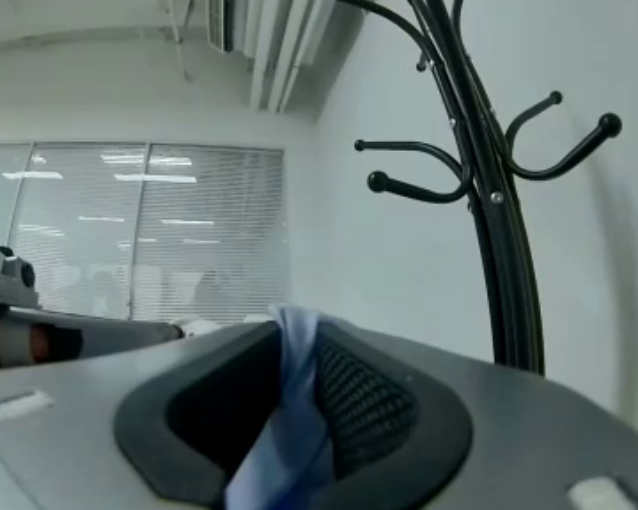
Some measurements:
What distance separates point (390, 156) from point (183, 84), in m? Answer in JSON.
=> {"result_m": 1.94}
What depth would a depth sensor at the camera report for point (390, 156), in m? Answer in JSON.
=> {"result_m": 1.09}
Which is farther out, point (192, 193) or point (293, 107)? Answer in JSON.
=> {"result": "point (293, 107)"}
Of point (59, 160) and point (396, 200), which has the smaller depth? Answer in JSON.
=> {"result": "point (396, 200)"}
